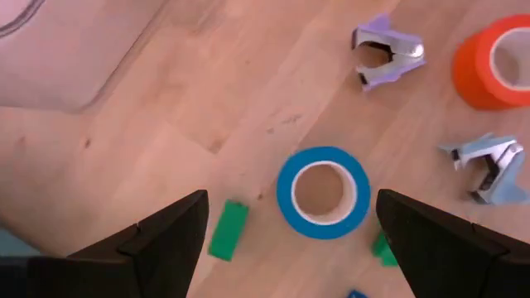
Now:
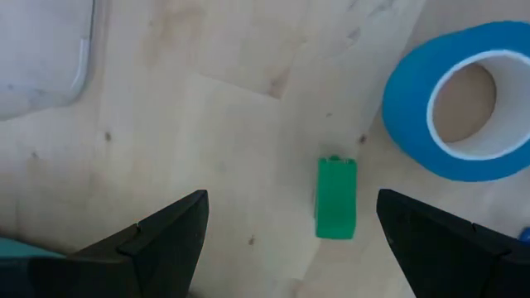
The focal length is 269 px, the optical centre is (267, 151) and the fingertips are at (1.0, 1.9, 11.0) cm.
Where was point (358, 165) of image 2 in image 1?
[250, 211]
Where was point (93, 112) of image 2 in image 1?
[86, 124]
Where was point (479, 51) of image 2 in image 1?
[325, 159]
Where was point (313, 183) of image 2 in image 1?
[220, 219]
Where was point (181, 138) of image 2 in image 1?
[140, 161]
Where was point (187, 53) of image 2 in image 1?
[167, 108]
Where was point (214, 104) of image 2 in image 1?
[172, 145]
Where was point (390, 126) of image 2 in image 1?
[278, 192]
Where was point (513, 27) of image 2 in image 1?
[339, 152]
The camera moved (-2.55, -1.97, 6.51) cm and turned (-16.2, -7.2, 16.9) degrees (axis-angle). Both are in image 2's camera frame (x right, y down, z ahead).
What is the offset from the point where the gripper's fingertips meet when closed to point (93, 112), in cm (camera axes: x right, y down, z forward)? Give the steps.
In image 1: (86, 124)
Lens distortion: small
Corrected for the turn = (86, 124) rotated by (16.2, 7.2, -16.9) degrees = (114, 98)
Disparity in x = 114 - 93 = 21 px
Pixels from centre = 114 - 267 = -153 px
Depth = (focal length × move right - pixels from centre × move ahead) / disparity = (269 × (-2.55) - (-153) × 6.51) / 21 = (-685.95 - (-996.03)) / 21 = 310.08 / 21 = 14.8 cm
Right of the camera = (x - centre x) × depth / focal length = (93 - 267) × 14.8 / 269 = -9.6 cm
Down from the camera = (y - centre y) × depth / focal length = (112 - 151) × 14.8 / 269 = -2.1 cm
Offset = (right, down, depth) - fingertips = (-9.6, -2.1, 14.8) - (1.0, 1.9, 11.0) = (-10.6, -4.0, 3.8) cm
Between the fingers? no
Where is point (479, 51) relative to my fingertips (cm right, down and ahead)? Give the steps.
In image 1: (325, 159)
Lens distortion: small
Corrected for the turn = (325, 159) rotated by (16.2, 7.2, -16.9) degrees = (353, 57)
Disparity in x = 353 - 479 = -126 px
Pixels from centre = 353 - 267 = 86 px
Depth = (focal length × move right - pixels from centre × move ahead) / disparity = (269 × (-2.55) - 86 × 6.51) / (-126) = (-685.95 - 559.86) / (-126) = -1245.81 / (-126) = 9.9 cm
Right of the camera ≈ 8.0 cm
Down from the camera ≈ -3.7 cm
Offset = (right, down, depth) - fingertips = (8.0, -3.7, 9.9) - (1.0, 1.9, 11.0) = (7.0, -5.6, -1.1) cm
Between the fingers? no
